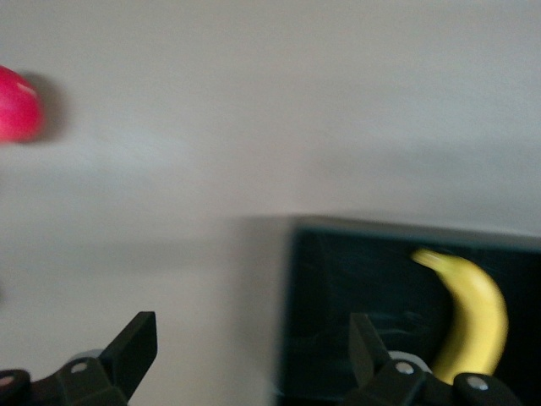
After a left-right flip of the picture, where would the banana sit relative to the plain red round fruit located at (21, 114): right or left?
Left
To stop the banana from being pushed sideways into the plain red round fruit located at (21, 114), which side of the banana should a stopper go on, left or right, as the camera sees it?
Left
